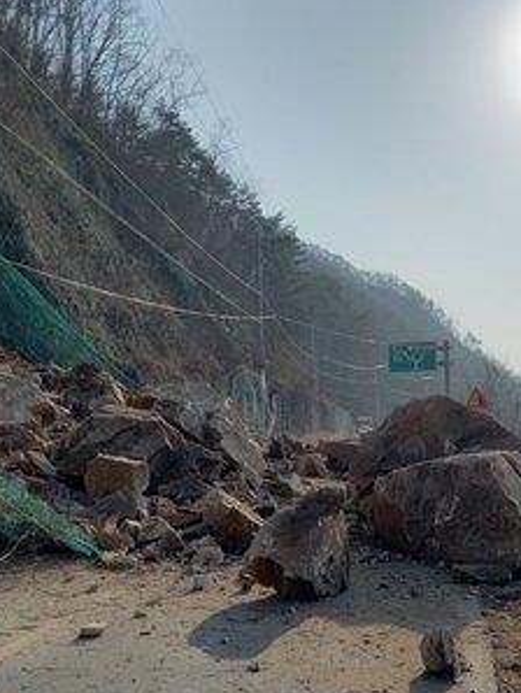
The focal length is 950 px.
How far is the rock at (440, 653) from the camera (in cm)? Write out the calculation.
Opposite edges: (440, 629), (440, 677)
Real size: about 27.1 cm
Size in pixels = 677 - 629 = 48 px
Depth = focal length * real size / size in pixels = 950 * 27.1 / 48 = 536.4 cm
